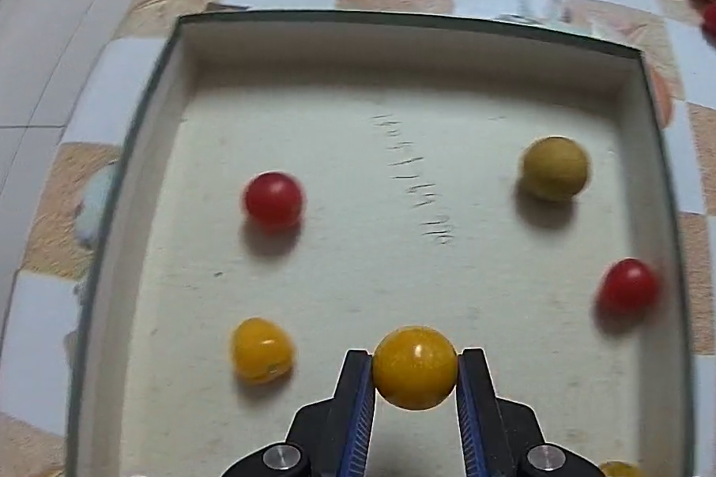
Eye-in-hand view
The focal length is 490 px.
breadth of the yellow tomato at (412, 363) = 2 cm
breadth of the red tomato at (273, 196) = 2 cm
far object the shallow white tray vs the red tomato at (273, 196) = the shallow white tray
